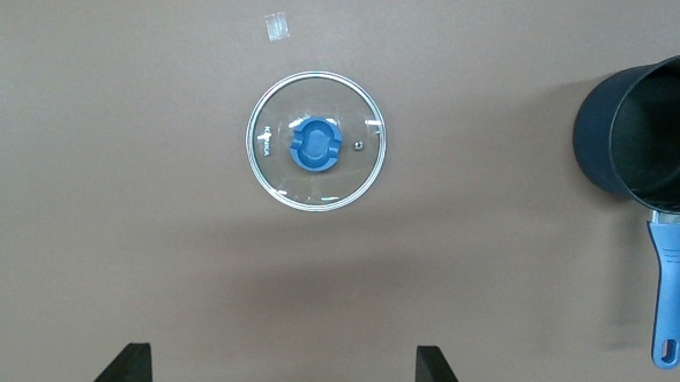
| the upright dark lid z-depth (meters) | no upright dark lid in this image |
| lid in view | yes |
